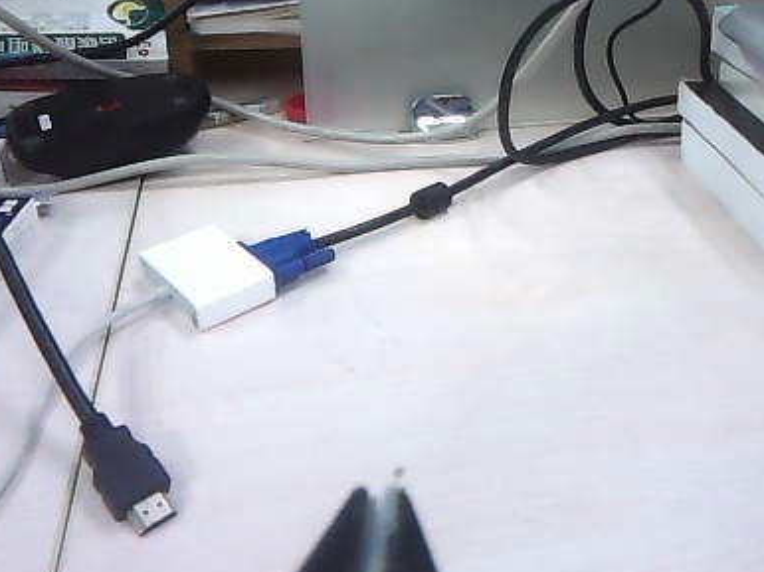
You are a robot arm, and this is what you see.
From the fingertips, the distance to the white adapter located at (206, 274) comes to 34.3 centimeters.
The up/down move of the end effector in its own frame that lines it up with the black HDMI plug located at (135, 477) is 16.5 centimeters down.
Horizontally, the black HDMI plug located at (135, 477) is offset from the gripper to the left.
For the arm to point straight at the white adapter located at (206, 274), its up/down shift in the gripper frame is 17.0 centimeters down.
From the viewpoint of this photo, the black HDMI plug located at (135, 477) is 30.9 centimeters away.
